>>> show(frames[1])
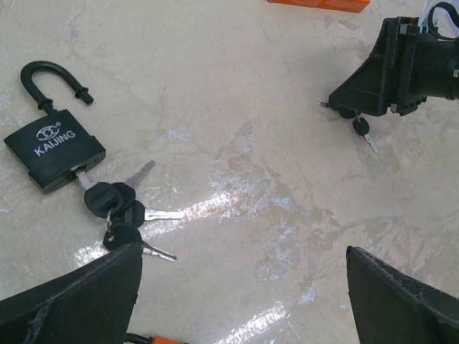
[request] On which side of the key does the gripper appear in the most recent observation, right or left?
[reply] Right
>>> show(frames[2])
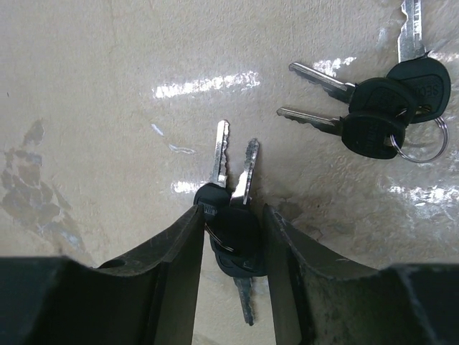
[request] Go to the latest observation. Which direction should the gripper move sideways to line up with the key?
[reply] Right
